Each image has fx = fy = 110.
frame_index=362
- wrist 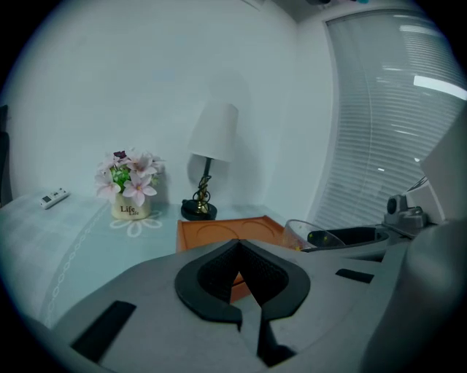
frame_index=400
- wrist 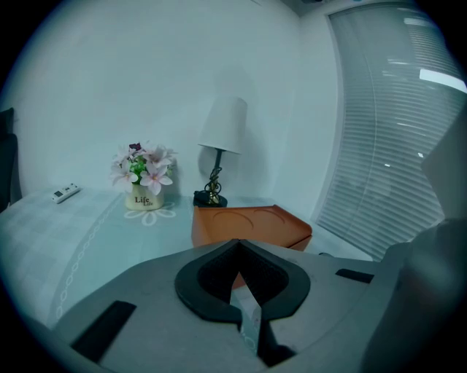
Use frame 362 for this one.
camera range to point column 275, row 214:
22.2 in
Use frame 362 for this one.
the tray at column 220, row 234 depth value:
8.0 in
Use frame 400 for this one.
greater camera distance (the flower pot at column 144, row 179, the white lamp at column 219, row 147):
the white lamp
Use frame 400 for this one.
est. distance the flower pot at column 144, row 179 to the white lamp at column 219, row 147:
7.9 in
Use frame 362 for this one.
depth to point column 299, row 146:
20.0 in
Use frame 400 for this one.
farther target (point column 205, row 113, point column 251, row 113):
point column 251, row 113
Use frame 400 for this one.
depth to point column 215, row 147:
11.4 in
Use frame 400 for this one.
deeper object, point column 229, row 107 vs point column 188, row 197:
point column 188, row 197
